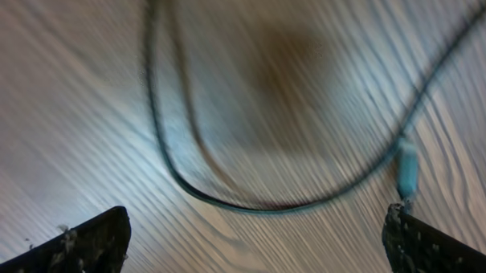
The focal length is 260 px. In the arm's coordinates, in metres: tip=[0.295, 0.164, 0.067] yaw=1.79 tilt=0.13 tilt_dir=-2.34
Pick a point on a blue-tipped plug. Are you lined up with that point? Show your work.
Blue-tipped plug: pixel (406, 156)
Where the gripper would land: (265, 142)
Error right in the picture ≈ 0.088 m
Error up in the picture ≈ -0.006 m
Picture right, in the arm's axes = (cos(yaw), sin(yaw)) = (cos(1.79), sin(1.79)) = (-0.217, 0.976)
Picture up, in the arm's axes = (-sin(yaw), cos(yaw)) = (-0.976, -0.217)
Move = error right × picture right + error up × picture up = 0.088 × (-0.217, 0.976) + (-0.006) × (-0.976, -0.217) = (-0.013, 0.087) m
New position = tip + move = (0.295, 0.164) + (-0.013, 0.087) = (0.282, 0.251) m
Distance to move = √((-0.013)² + 0.087²) = 0.088 m
Lined up (within 0.02 m)? 0.088 ≥ 0.02, so no
